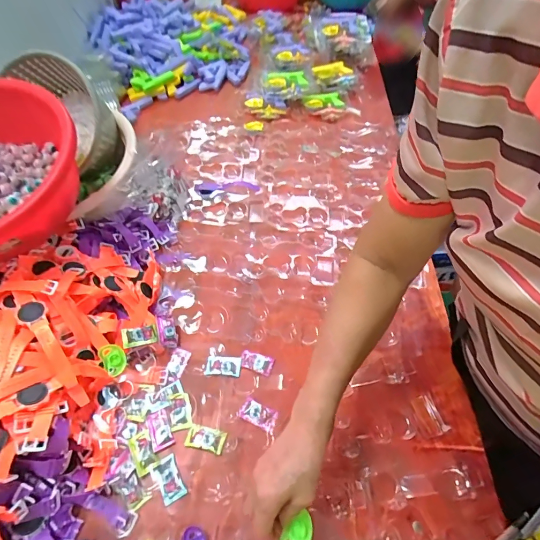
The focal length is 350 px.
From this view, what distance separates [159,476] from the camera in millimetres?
463

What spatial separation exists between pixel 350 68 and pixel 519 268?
1.08m

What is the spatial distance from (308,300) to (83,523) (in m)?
0.44

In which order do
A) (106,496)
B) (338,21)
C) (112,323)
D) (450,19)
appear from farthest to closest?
1. (338,21)
2. (112,323)
3. (106,496)
4. (450,19)

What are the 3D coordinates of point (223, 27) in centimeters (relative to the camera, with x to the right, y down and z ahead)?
(-17.2, -88.7, 127.5)

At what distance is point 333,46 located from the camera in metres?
1.13

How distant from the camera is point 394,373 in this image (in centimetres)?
53.2

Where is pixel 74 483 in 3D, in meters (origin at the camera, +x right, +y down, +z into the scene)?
(-0.247, 0.270, 0.440)

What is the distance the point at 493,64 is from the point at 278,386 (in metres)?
0.45

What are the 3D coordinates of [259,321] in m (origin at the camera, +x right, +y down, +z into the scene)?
(-0.018, 0.087, 0.588)

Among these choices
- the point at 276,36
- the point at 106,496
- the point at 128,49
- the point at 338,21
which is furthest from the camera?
the point at 276,36

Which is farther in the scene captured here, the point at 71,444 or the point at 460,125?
the point at 71,444

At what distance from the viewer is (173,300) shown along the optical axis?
62.1 centimetres

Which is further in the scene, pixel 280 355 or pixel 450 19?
pixel 280 355

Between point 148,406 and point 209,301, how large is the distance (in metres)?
0.19

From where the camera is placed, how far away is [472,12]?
0.20 metres

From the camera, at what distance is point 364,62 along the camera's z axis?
1156 mm

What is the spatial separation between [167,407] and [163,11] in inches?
47.13

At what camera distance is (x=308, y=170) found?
0.83m

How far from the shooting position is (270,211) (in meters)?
0.73

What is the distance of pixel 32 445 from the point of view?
39.8 centimetres

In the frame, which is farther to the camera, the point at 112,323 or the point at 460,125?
the point at 112,323

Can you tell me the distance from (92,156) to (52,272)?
0.803ft
